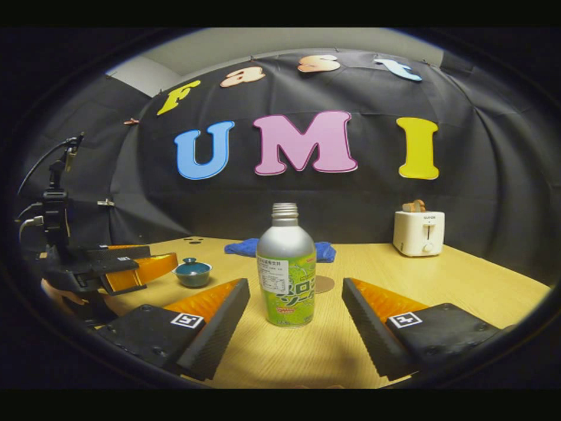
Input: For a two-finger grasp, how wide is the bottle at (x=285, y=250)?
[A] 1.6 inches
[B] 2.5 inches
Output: [B] 2.5 inches
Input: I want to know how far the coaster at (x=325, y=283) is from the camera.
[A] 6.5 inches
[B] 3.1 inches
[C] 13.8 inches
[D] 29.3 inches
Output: [C] 13.8 inches
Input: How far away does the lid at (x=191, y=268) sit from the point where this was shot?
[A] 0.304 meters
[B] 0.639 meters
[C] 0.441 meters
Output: [A] 0.304 meters
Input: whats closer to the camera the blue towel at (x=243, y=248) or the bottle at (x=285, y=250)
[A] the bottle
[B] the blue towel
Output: [A] the bottle
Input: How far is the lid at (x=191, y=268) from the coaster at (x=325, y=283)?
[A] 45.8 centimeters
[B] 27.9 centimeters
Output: [B] 27.9 centimeters
